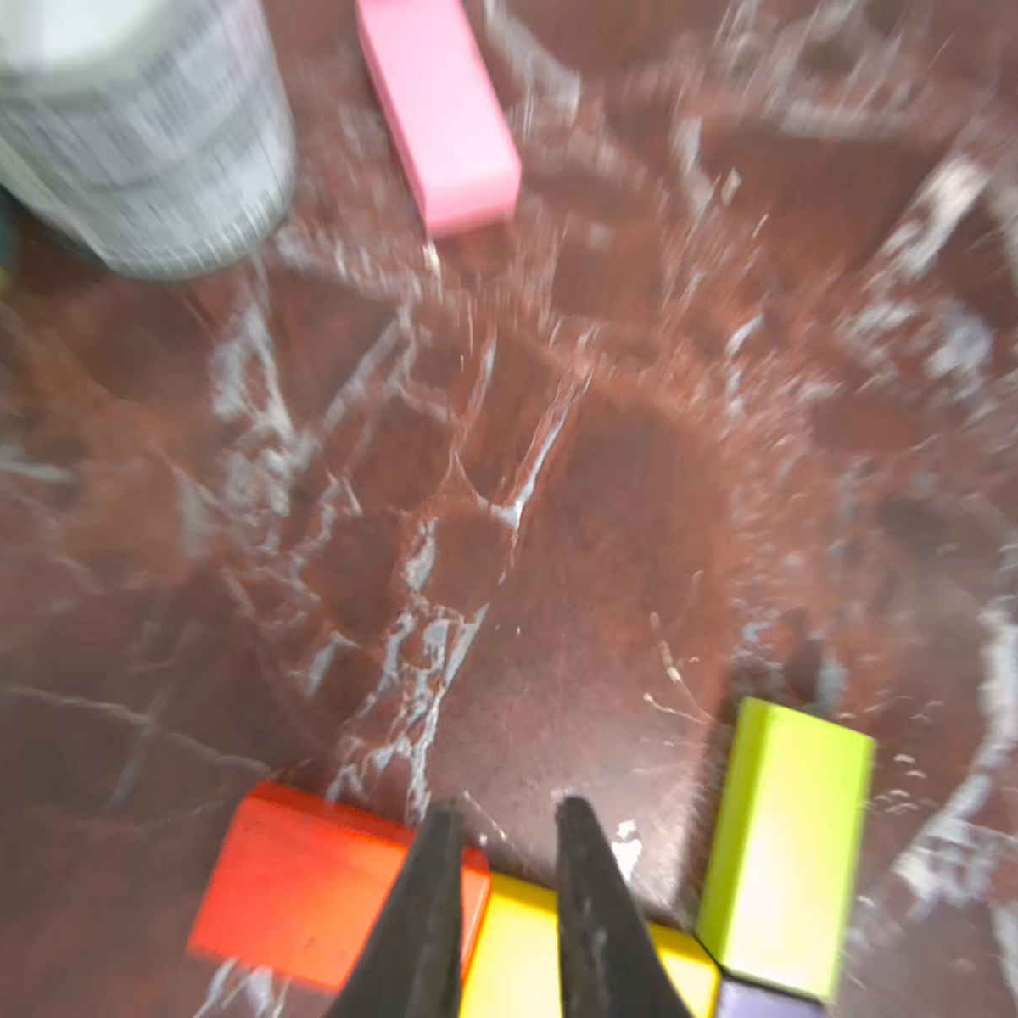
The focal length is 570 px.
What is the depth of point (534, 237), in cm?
17.4
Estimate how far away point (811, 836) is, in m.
0.15
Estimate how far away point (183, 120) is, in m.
0.12
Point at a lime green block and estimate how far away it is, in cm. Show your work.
Pixel: (777, 896)
Edge pixels: (715, 834), (855, 863)
Size in the image = sqrt((855 - 715)^2 + (863 - 834)^2) = 143 px
True size ≈ 3.5 cm
Depth = focal length * true size / size in the image = 570 * 3.5 / 143 = 14.0 cm
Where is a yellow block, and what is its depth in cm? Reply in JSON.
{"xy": [511, 938], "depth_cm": 13.2}
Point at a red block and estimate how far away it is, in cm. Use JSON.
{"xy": [307, 867], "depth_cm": 12.8}
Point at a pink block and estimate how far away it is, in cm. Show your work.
Pixel: (443, 111)
Edge pixels: (389, 124), (492, 87)
Size in the image = sqrt((492 - 389)^2 + (124 - 87)^2) = 109 px
True size ≈ 3.1 cm
Depth = focal length * true size / size in the image = 570 * 3.1 / 109 = 16.2 cm
